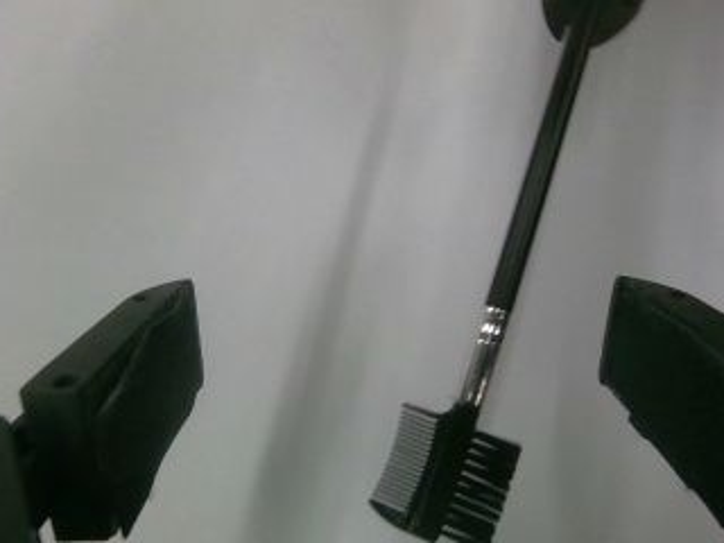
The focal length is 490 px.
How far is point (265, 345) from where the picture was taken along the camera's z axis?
15.9 cm

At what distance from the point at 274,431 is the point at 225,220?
2.86 inches

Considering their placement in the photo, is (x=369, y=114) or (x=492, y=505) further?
(x=369, y=114)

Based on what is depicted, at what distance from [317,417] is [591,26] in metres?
0.13

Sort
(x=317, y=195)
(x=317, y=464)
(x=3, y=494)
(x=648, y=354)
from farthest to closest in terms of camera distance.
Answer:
(x=317, y=195), (x=317, y=464), (x=648, y=354), (x=3, y=494)

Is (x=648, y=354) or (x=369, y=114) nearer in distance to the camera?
(x=648, y=354)

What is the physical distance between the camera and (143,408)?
0.07 meters

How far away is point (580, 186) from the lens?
0.18m

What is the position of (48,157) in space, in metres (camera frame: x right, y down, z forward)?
(-0.113, -0.041, 0.174)

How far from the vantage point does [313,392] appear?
156 mm

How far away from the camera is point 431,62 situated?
19.0 cm

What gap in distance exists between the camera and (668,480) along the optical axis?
5.99 inches

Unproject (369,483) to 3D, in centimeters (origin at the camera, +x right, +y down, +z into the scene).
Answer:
(0.2, 6.5, 14.9)

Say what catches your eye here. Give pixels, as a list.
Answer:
- brow brush (507, 265)

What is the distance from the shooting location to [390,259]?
0.552 ft

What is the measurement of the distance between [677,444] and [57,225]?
0.606ft

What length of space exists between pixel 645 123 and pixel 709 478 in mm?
154

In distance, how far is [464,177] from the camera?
17.7 centimetres
